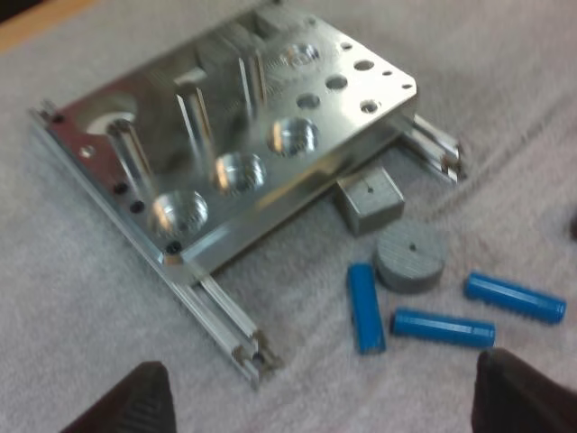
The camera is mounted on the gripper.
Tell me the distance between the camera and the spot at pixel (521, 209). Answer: 16.4 inches.
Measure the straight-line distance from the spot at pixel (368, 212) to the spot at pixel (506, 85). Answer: 8.2 inches.
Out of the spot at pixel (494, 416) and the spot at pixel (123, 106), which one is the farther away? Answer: The spot at pixel (123, 106).
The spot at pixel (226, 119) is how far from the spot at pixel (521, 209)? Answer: 9.1 inches.
